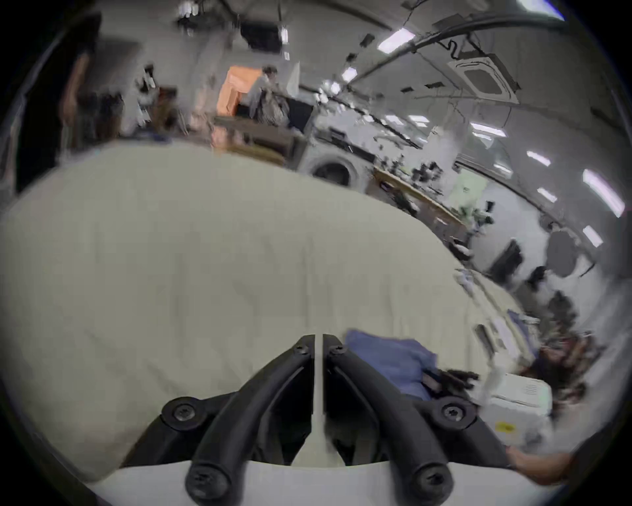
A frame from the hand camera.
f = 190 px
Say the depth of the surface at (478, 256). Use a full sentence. Along the camera's viewing axis, the surface at (478, 256) is 3.46 meters out.
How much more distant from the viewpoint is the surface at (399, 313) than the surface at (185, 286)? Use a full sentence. How much farther the surface at (399, 313) is than the surface at (185, 286) from the camera: 0.15 meters.
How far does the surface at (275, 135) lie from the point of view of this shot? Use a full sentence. The estimated depth of the surface at (275, 135) from the camera is 1.30 meters.
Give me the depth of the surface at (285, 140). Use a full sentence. The scene depth at the surface at (285, 140) is 1.36 meters.
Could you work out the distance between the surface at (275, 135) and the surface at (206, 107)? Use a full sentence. From the surface at (275, 135) to the surface at (206, 107) it is 5.48 meters.
